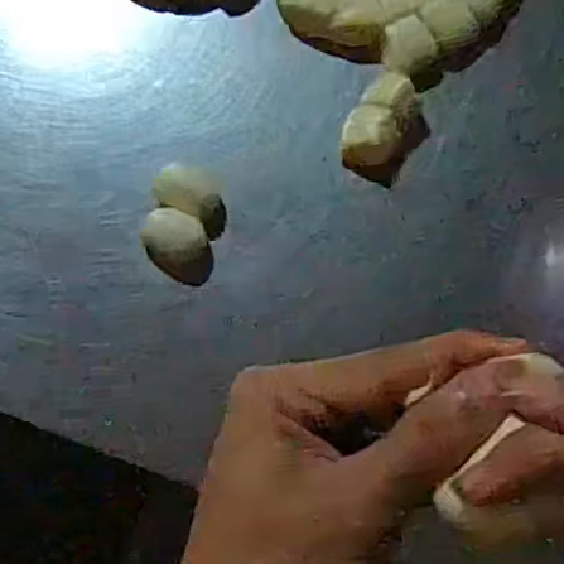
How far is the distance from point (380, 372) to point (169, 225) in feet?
1.09

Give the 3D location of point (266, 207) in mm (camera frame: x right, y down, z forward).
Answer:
(-12, -57, 560)

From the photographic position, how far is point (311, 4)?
56.6cm

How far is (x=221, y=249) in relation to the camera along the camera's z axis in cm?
54.7

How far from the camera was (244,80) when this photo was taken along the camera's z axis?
1.891 feet

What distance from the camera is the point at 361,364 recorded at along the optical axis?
0.24 m

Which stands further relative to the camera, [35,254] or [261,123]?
[261,123]

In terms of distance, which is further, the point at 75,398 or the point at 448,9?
the point at 448,9

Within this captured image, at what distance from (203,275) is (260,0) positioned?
0.23 m

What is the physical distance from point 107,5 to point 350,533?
1.599 feet

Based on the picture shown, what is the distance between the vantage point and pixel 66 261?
525 millimetres

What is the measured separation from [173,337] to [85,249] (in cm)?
9.1

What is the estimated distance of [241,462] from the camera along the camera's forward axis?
239 millimetres

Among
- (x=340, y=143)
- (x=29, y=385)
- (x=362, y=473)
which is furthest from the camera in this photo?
(x=340, y=143)

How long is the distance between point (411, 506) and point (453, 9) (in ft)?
1.47

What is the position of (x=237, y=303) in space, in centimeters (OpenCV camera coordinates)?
(-3.3, 1.5, 54.5)

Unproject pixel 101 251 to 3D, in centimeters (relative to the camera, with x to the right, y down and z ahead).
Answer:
(-13.3, -2.2, 53.2)

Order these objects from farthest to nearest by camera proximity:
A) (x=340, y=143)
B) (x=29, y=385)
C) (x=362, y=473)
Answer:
(x=340, y=143) → (x=29, y=385) → (x=362, y=473)

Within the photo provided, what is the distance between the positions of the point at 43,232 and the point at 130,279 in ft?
0.23

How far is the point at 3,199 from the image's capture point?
0.52m

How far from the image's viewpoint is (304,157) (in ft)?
1.86

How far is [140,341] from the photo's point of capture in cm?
52.9
